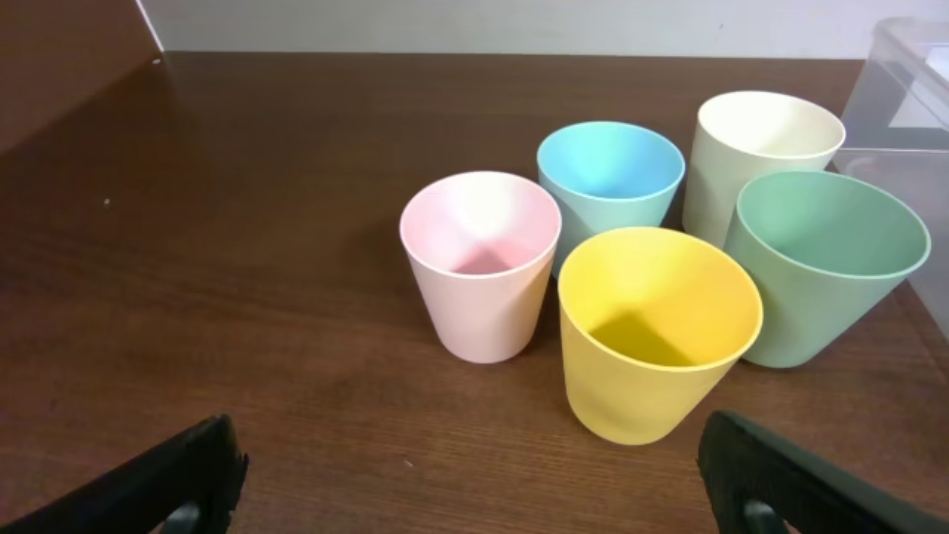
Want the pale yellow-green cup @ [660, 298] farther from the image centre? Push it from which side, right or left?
left

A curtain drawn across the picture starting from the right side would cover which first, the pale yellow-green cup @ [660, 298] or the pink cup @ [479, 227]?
the pale yellow-green cup

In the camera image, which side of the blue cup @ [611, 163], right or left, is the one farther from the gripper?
right

